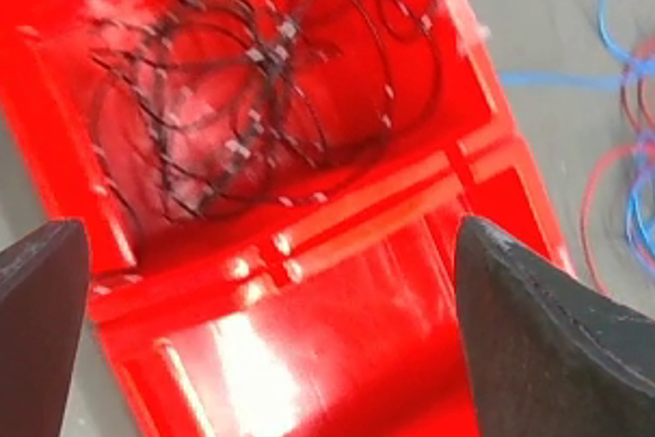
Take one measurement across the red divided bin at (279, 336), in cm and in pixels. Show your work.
True size ≈ 18.2 cm
Opposite edges: (50, 210), (477, 28)
Size in the image = √((477 - 50)² + (210 - 28)²) = 464 px
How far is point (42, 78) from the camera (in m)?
0.305
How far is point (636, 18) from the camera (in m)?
0.491
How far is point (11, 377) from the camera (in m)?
0.108
